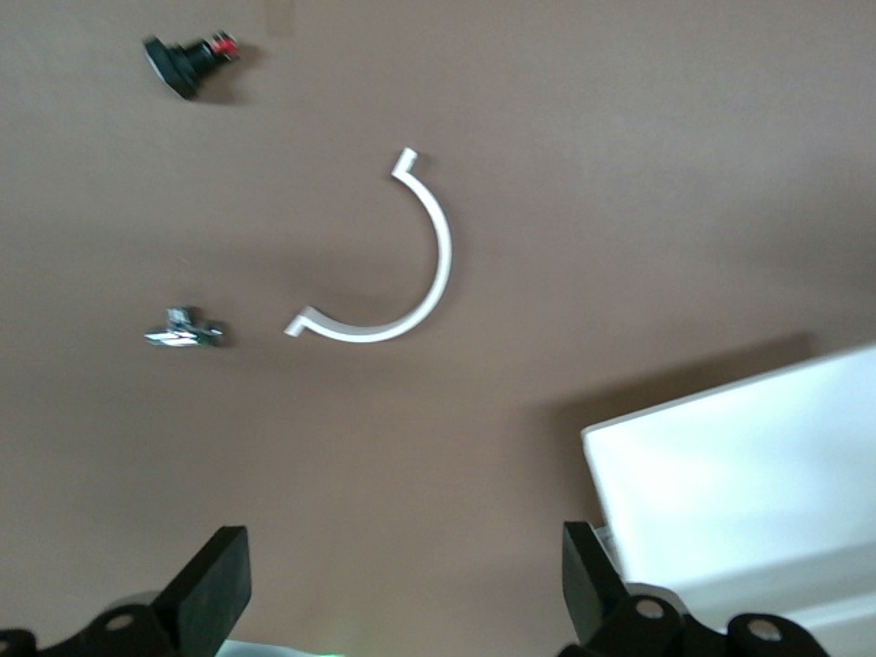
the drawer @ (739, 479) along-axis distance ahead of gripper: 10.7 inches
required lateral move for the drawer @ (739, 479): right
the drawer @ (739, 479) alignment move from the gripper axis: right 10.2 inches / down 3.3 inches
